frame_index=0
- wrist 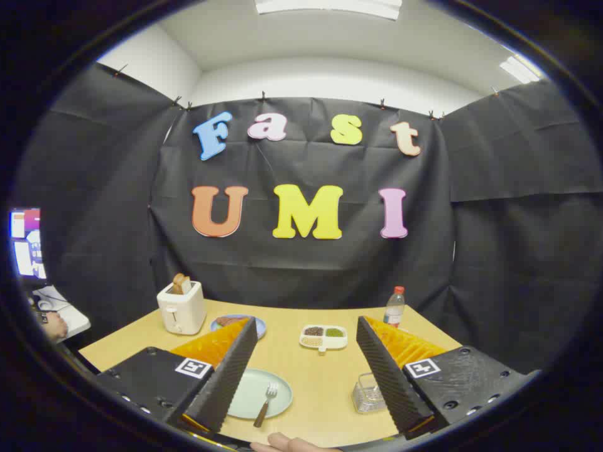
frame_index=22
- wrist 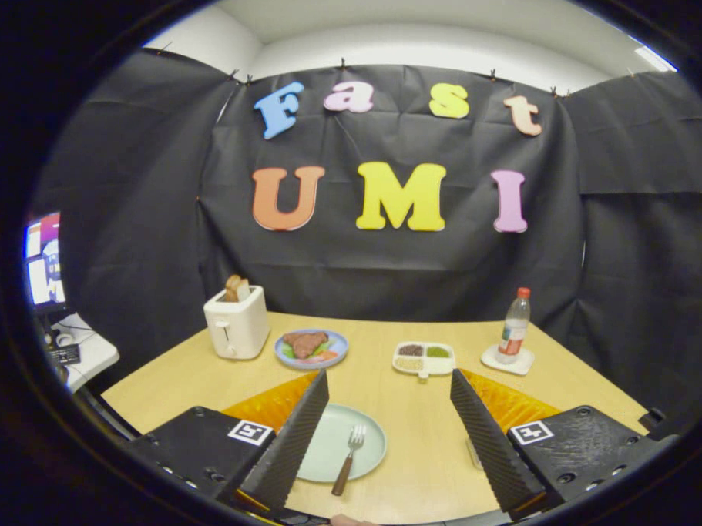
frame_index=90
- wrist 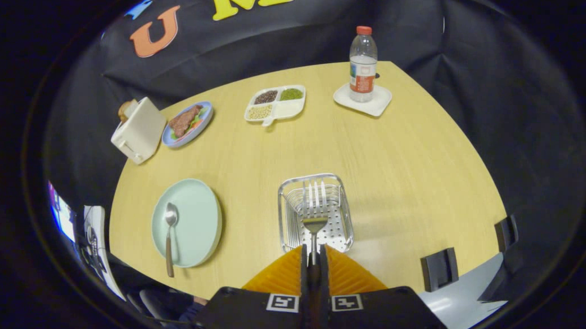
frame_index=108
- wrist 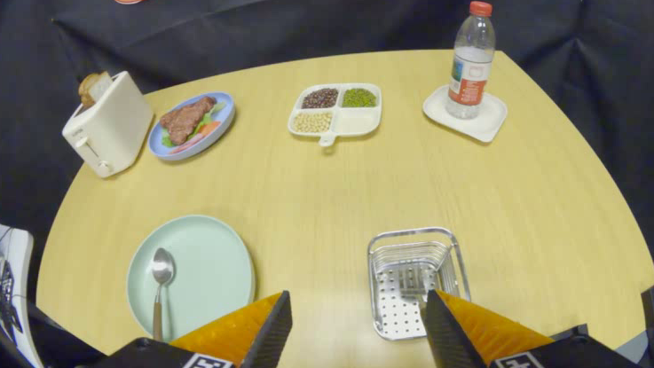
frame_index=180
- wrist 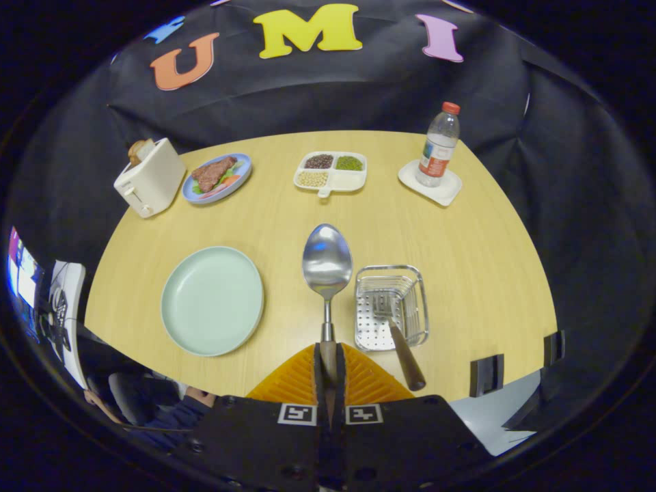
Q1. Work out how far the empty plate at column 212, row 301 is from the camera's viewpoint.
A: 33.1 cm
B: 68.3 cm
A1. A

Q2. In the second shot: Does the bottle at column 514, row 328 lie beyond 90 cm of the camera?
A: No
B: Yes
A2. A

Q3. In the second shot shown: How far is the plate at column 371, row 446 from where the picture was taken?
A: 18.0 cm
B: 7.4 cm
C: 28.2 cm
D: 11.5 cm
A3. C

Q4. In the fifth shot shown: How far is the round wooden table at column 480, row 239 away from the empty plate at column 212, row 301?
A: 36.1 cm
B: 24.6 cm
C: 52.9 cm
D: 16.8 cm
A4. C

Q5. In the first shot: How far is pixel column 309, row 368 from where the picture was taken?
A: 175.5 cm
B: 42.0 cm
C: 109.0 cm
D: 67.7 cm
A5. B

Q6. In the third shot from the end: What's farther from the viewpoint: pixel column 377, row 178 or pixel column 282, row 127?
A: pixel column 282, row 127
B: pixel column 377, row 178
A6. A

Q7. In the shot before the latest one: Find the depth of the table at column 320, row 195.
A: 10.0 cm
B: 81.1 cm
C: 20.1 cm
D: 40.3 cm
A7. D

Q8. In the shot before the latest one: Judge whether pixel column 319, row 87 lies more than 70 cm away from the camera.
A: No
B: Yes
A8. A

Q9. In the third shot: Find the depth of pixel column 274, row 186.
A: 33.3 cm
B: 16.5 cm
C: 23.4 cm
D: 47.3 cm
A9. A

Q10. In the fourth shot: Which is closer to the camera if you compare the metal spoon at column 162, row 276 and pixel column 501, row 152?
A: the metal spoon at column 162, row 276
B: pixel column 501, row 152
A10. A

